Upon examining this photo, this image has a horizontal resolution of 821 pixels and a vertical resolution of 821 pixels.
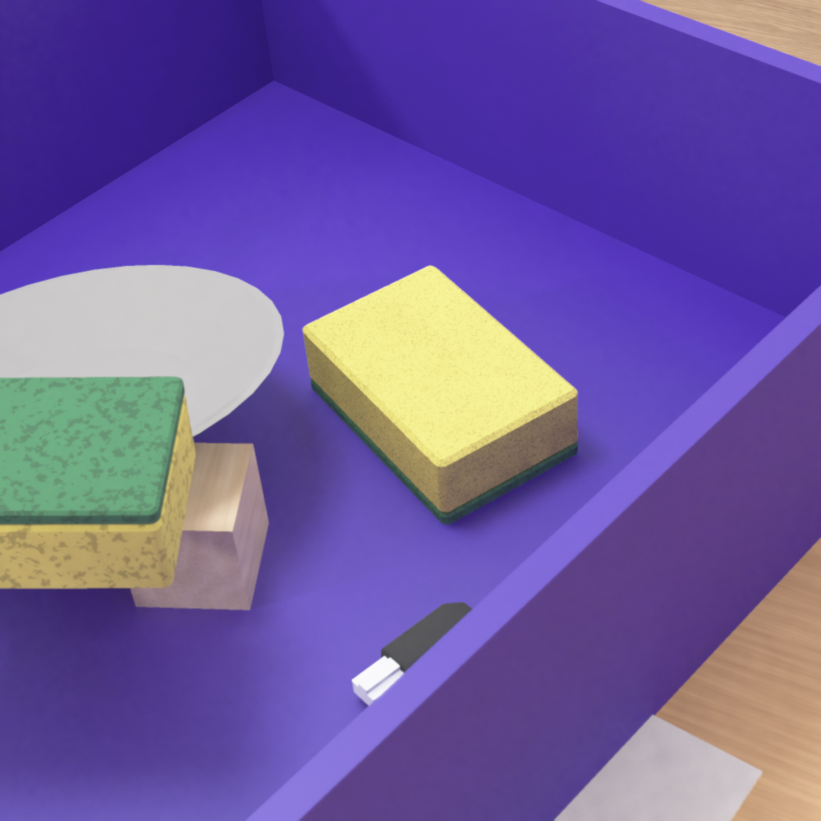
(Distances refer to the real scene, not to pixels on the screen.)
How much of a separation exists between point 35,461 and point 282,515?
149mm

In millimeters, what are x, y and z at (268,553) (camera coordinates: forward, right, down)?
(618, -54, 54)

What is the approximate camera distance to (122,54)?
77.1 cm

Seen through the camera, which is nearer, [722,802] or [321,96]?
[722,802]

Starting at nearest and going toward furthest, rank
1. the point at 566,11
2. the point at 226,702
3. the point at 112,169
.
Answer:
the point at 226,702 → the point at 566,11 → the point at 112,169

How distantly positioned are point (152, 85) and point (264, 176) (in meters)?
0.070

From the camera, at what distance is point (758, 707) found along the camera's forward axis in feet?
1.821

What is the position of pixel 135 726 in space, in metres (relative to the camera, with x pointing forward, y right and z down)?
(0.565, -0.095, 0.109)

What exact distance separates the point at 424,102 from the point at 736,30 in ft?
5.268

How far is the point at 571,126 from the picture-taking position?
0.718 metres

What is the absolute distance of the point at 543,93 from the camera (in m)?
0.718

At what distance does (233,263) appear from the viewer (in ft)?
2.453

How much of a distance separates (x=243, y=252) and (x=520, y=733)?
34.1 centimetres

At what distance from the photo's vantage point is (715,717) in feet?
1.815

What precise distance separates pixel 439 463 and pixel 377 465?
0.054 meters

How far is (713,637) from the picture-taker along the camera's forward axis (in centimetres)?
56.6

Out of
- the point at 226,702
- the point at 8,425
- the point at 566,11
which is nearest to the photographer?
the point at 8,425

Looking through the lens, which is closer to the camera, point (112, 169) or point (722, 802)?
point (722, 802)

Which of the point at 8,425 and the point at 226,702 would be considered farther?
the point at 226,702

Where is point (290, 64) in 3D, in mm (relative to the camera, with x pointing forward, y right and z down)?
(838, -62, -177)

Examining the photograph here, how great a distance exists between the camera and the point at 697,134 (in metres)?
0.668

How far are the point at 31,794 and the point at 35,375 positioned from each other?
17.8 cm

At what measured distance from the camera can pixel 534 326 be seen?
70.0 cm
